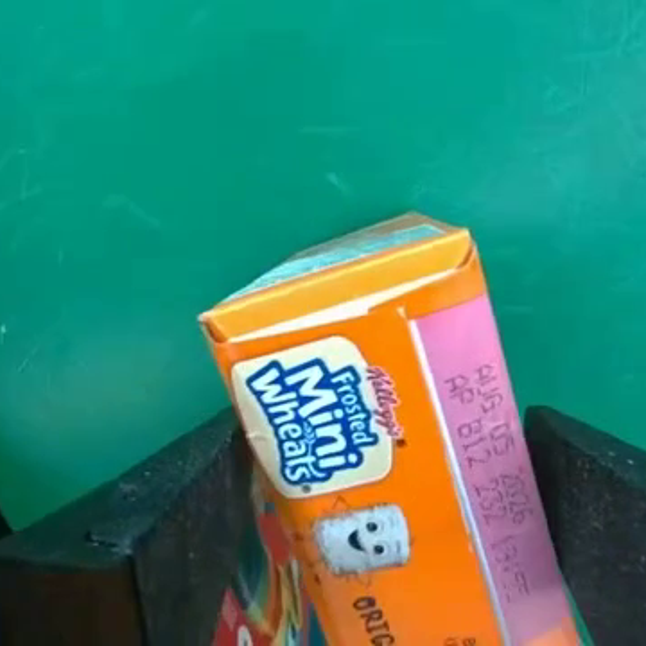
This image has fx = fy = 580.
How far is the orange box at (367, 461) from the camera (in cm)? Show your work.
True span ≈ 3.8 cm
Edges: (272, 486), (518, 422)
Span in the image = √((518 − 272)² + (486 − 422)²) = 254 px
Depth = focal length × true span ÷ span in the image = 580 × 3.8 ÷ 254 = 8.7 cm
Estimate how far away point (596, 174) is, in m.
0.195
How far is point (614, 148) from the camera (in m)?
0.192
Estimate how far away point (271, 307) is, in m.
0.082
